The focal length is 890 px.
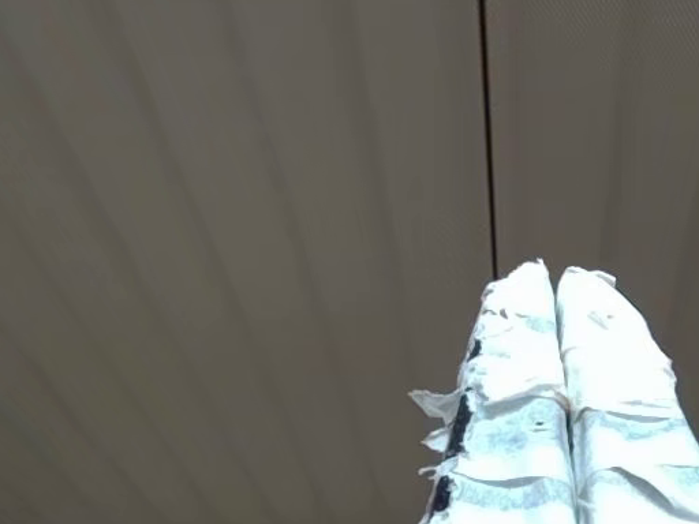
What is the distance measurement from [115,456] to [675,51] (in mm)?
484

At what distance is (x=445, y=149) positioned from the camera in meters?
0.412

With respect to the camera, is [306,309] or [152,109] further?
[306,309]

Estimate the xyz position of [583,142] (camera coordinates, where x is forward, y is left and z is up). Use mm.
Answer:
(404, -108, 55)

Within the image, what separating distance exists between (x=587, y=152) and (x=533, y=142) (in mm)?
27

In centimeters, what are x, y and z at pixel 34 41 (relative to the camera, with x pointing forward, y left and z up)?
(38.2, 12.1, 8.5)

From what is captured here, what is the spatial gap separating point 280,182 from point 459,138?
88mm

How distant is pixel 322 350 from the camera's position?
543 mm

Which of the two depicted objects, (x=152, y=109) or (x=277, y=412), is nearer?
(x=152, y=109)

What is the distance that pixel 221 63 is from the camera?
15.04 inches

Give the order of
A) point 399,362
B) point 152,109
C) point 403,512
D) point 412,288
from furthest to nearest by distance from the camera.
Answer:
1. point 403,512
2. point 399,362
3. point 412,288
4. point 152,109

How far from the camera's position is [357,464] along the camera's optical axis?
2.190 ft

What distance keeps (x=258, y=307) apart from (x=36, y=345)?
14.1cm

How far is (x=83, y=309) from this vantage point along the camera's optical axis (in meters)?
0.520

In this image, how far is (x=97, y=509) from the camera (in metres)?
0.740

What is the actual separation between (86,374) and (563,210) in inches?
12.41

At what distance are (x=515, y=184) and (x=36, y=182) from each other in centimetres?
22.4

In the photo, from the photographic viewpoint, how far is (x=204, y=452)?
65.5 centimetres

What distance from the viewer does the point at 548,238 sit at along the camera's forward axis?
17.97 inches

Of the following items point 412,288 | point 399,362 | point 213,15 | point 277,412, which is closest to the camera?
point 213,15

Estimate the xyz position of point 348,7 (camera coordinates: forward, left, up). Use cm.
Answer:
(35.7, -0.2, 9.7)

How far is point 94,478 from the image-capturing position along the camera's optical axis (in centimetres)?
69.3

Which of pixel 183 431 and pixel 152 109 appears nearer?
pixel 152 109
